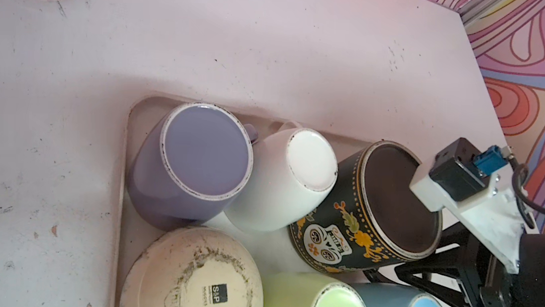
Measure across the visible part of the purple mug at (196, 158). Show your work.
Actual span ≈ 11.0 cm
Endpoints: (146, 220), (233, 115)
Span in pixels = √((233 − 146)² + (220 − 115)²) = 136 px
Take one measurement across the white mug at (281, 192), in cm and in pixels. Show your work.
Actual span ≈ 9.9 cm
Endpoints: (264, 231), (310, 129)
Span in pixels = √((310 − 264)² + (231 − 129)²) = 112 px
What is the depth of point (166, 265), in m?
0.21
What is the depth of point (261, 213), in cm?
29.8
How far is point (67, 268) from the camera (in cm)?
25.8
